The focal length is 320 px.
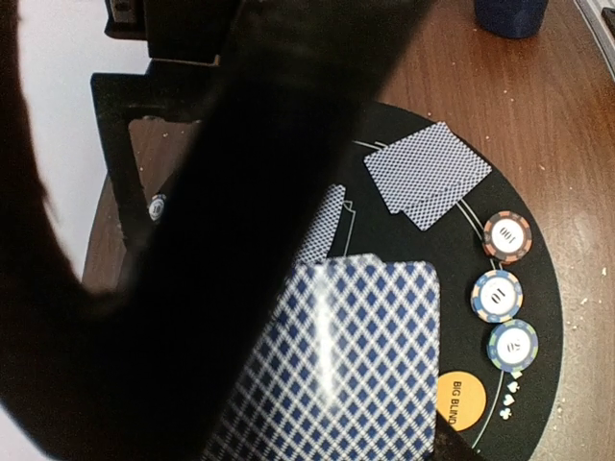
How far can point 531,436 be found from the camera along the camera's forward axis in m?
0.183

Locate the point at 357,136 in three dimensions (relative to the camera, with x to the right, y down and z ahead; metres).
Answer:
(0.040, -0.099, 0.298)

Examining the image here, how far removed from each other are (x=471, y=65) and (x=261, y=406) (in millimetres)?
356

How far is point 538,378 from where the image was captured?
0.638 ft

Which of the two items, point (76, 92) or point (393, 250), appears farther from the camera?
point (76, 92)

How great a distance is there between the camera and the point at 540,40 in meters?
0.258

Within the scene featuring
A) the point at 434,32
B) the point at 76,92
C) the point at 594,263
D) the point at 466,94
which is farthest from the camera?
the point at 76,92

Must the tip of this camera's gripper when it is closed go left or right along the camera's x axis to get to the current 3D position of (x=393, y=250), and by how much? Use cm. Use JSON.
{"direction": "right", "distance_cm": 6.2}

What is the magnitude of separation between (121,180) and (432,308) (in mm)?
101

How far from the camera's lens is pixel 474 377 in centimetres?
21.1

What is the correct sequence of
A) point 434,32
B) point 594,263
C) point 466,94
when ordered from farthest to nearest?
point 434,32 → point 466,94 → point 594,263

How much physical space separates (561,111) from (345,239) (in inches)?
9.86

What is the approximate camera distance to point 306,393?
55 millimetres

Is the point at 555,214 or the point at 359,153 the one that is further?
the point at 359,153

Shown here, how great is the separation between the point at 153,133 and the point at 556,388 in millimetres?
558

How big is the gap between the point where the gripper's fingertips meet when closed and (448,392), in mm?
169

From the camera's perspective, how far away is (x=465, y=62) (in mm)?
282

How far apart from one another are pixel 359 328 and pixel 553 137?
0.296 m

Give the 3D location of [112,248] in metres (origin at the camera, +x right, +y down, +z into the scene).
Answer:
(-0.282, 0.011, 0.388)

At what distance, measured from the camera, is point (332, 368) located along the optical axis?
57 mm

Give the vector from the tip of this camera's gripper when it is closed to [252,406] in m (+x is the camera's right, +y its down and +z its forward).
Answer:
(-0.013, -0.022, -0.039)

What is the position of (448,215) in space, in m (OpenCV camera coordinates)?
(0.109, -0.021, 0.252)

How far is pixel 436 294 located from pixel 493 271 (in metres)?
0.190

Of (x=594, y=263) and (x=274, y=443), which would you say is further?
(x=594, y=263)

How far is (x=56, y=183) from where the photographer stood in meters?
0.365

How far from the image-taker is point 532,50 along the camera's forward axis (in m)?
0.259

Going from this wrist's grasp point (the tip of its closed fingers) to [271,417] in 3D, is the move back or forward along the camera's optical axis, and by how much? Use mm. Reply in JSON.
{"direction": "back", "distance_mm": 40}
